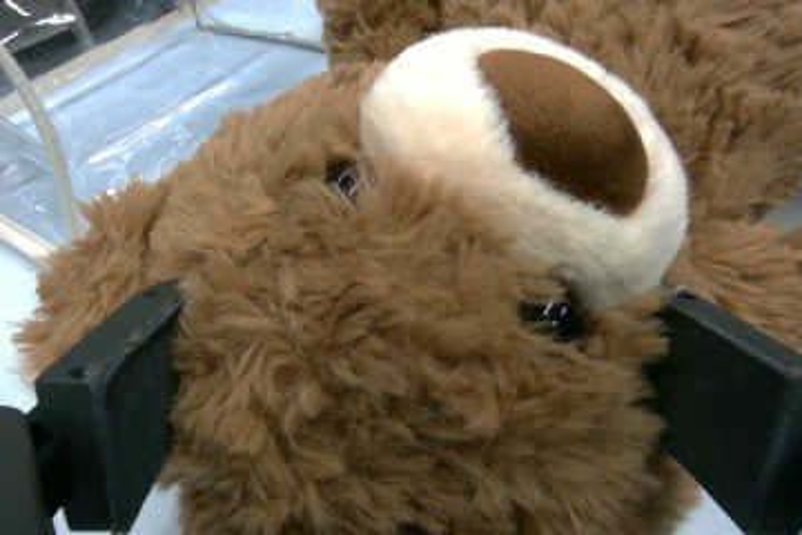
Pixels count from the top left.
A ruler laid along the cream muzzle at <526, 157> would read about 5.6cm.
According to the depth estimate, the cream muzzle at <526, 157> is 7.4cm from the camera.
